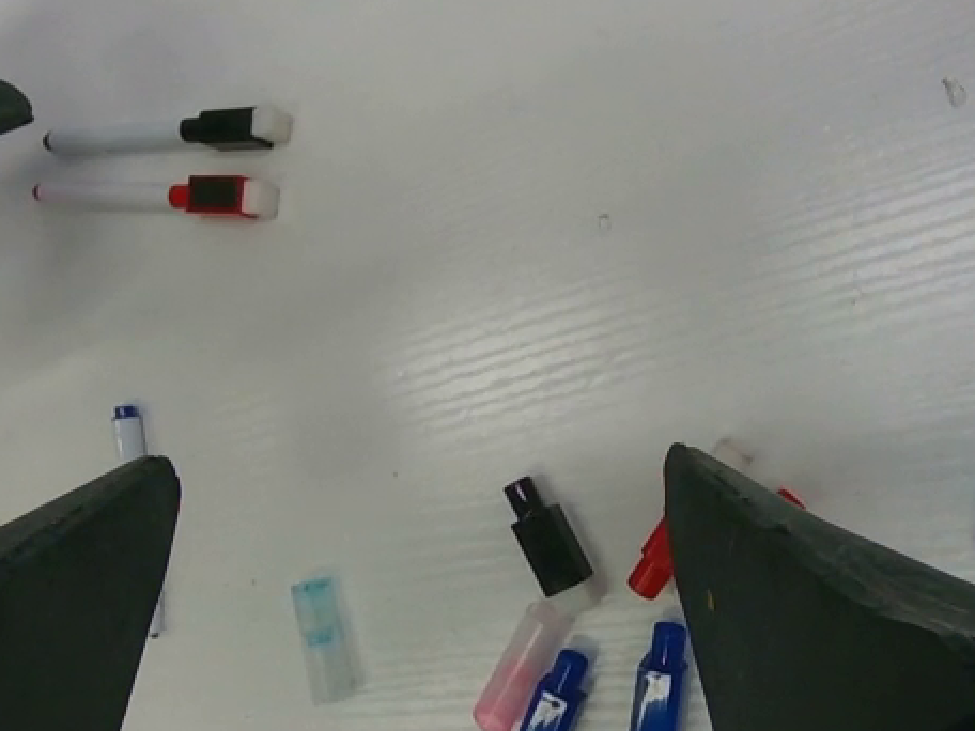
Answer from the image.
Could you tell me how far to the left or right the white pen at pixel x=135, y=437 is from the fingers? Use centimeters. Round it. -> left: 11 centimeters
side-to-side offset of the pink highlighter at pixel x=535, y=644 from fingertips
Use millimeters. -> right: 31 millimeters
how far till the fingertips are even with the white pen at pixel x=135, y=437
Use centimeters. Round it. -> 10 centimeters
